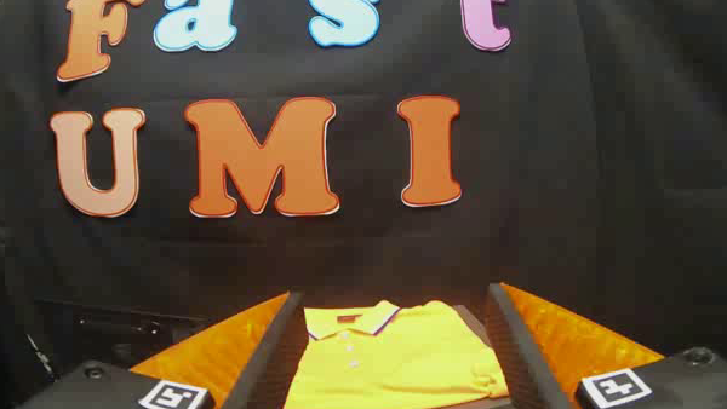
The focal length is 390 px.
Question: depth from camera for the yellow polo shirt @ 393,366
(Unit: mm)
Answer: around 483 millimetres

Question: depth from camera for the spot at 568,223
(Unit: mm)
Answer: around 1091 millimetres

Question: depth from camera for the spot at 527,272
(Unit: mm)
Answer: around 1094 millimetres

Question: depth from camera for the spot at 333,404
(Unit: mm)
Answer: around 405 millimetres

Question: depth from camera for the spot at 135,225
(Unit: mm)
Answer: around 926 millimetres

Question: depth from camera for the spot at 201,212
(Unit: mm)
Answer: around 942 millimetres

